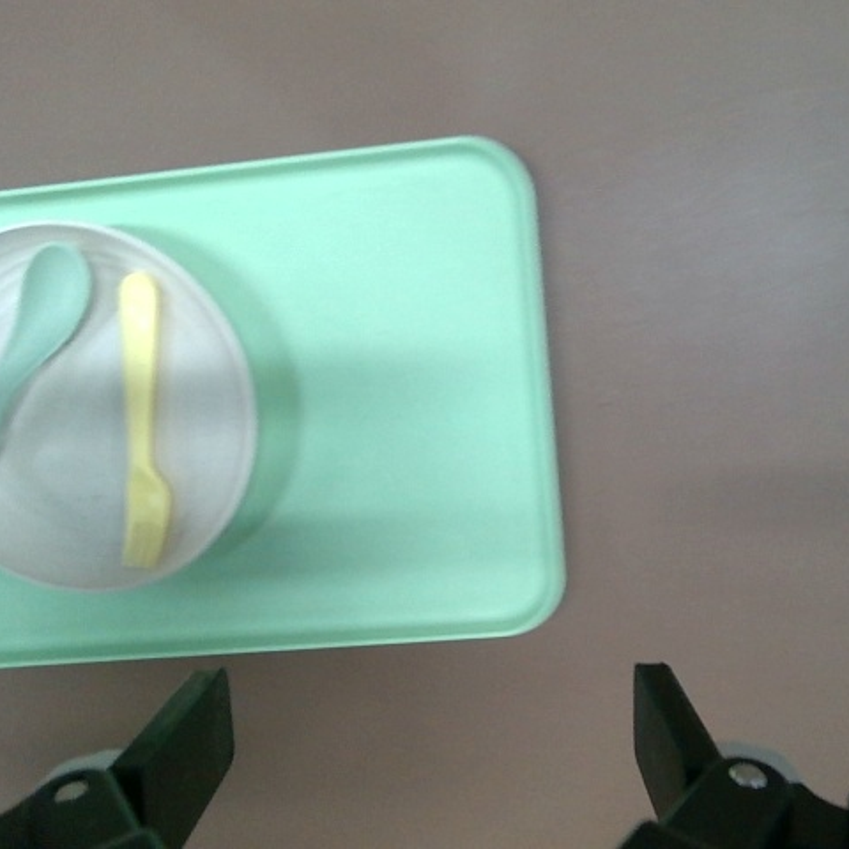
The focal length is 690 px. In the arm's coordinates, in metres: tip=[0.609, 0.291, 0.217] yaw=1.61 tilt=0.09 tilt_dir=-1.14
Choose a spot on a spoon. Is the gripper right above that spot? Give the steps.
Spoon: at (55, 282)
Spot straight below the gripper: (486, 477)
Offset right in the picture ≈ -0.223 m
Offset up in the picture ≈ 0.110 m
Picture right, in the arm's axes = (cos(yaw), sin(yaw)) = (cos(1.61), sin(1.61)) = (-0.039, 0.999)
Picture up, in the arm's axes = (-sin(yaw), cos(yaw)) = (-0.999, -0.039)
Move = offset right × picture right + offset up × picture up = -0.223 × (-0.039, 0.999) + 0.110 × (-0.999, -0.039) = (-0.101, -0.227) m
New position = tip + move = (0.609, 0.291) + (-0.101, -0.227) = (0.508, 0.064) m
Distance to move = √((-0.101)² + (-0.227)²) = 0.248 m
Lined up (within 0.02 m)? 0.248 ≥ 0.02, so no
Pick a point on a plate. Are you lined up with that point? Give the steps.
Plate: at (43, 517)
Spot straight below the gripper: (486, 477)
Offset right in the picture ≈ -0.252 m
Offset up in the picture ≈ -0.020 m
Picture right, in the arm's axes = (cos(yaw), sin(yaw)) = (cos(1.61), sin(1.61)) = (-0.039, 0.999)
Picture up, in the arm's axes = (-sin(yaw), cos(yaw)) = (-0.999, -0.039)
Move = offset right × picture right + offset up × picture up = -0.252 × (-0.039, 0.999) + (-0.020) × (-0.999, -0.039) = (0.030, -0.251) m
New position = tip + move = (0.609, 0.291) + (0.030, -0.251) = (0.639, 0.040) m
Distance to move = √(0.030² + (-0.251)²) = 0.253 m
Lined up (within 0.02 m)? 0.253 ≥ 0.02, so no
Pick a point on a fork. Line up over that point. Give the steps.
Fork: at (149, 494)
Spot straight below the gripper: (486, 477)
Offset right in the picture ≈ -0.187 m
Offset up in the picture ≈ -0.007 m
Picture right, in the arm's axes = (cos(yaw), sin(yaw)) = (cos(1.61), sin(1.61)) = (-0.039, 0.999)
Picture up, in the arm's axes = (-sin(yaw), cos(yaw)) = (-0.999, -0.039)
Move = offset right × picture right + offset up × picture up = -0.187 × (-0.039, 0.999) + (-0.007) × (-0.999, -0.039) = (0.014, -0.187) m
New position = tip + move = (0.609, 0.291) + (0.014, -0.187) = (0.623, 0.104) m
Distance to move = √(0.014² + (-0.187)²) = 0.188 m
Lined up before the move (within 0.02 m)? 0.188 ≥ 0.02, so no
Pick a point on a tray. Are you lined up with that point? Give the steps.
Tray: at (374, 275)
Spot straight below the gripper: (486, 477)
Offset right in the picture ≈ -0.058 m
Offset up in the picture ≈ 0.110 m
Picture right, in the arm's axes = (cos(yaw), sin(yaw)) = (cos(1.61), sin(1.61)) = (-0.039, 0.999)
Picture up, in the arm's axes = (-sin(yaw), cos(yaw)) = (-0.999, -0.039)
Move = offset right × picture right + offset up × picture up = -0.058 × (-0.039, 0.999) + 0.110 × (-0.999, -0.039) = (-0.108, -0.062) m
New position = tip + move = (0.609, 0.291) + (-0.108, -0.062) = (0.501, 0.229) m
Distance to move = √((-0.108)² + (-0.062)²) = 0.125 m
Lined up (within 0.02 m)? 0.125 ≥ 0.02, so no
